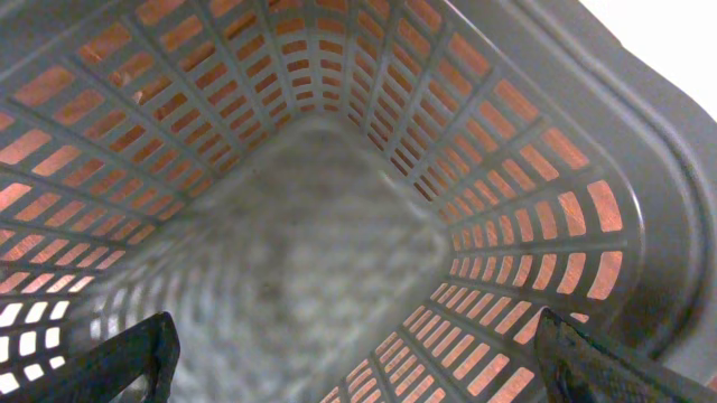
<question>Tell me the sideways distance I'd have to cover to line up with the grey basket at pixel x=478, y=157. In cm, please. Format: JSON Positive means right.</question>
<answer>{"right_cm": 8.3}</answer>
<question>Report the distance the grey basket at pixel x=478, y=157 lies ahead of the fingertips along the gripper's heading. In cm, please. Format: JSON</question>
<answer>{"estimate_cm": 16.9}</answer>
